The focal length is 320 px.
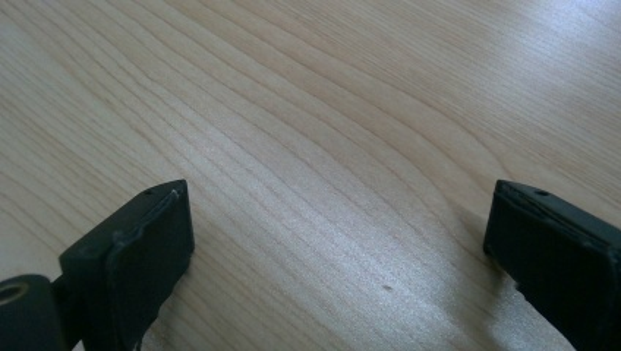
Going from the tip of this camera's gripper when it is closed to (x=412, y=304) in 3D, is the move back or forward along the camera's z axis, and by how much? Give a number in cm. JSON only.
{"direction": "back", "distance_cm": 2.1}

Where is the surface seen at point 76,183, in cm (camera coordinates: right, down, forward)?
(-8.1, 0.3, 11.0)

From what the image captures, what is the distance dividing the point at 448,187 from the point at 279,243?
0.060 meters

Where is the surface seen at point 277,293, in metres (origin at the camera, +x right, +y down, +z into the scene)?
(-0.009, 0.035, 0.093)

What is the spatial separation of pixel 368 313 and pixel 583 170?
0.300 feet

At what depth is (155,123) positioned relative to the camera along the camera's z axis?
0.396 ft

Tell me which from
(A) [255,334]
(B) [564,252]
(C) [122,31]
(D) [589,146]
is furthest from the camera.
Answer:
(C) [122,31]

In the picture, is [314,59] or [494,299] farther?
[314,59]

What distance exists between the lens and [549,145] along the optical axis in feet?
0.377

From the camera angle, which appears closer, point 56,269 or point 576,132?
point 56,269

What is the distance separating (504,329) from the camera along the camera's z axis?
0.088m

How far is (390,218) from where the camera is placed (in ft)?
0.337

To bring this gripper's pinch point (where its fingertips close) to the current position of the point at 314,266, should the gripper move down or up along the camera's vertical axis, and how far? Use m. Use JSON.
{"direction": "down", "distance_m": 0.021}

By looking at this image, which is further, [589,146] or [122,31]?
[122,31]

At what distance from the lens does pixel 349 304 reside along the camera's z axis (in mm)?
91

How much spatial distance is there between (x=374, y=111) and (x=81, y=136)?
0.364ft

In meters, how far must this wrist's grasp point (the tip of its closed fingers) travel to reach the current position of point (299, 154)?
0.019

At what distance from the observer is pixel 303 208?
10.5cm

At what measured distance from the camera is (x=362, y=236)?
0.329ft

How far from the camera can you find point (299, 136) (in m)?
0.117

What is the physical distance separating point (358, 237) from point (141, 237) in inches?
2.43

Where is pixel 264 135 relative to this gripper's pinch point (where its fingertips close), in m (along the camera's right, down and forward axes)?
(-0.026, -0.021, 0.005)

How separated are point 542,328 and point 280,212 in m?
0.082

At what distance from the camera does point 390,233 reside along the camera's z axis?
101mm

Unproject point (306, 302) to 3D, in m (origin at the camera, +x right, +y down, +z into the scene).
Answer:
(-0.001, 0.037, 0.092)

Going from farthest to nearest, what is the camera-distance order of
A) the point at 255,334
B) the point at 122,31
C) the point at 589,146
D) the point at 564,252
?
1. the point at 122,31
2. the point at 589,146
3. the point at 255,334
4. the point at 564,252

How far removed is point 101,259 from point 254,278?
48mm
